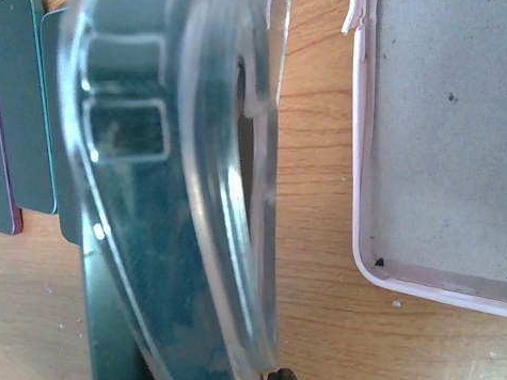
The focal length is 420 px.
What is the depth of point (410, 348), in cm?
16.4
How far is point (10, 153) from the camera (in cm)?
32.1
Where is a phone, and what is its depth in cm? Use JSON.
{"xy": [64, 186], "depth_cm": 28.0}
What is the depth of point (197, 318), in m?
0.063
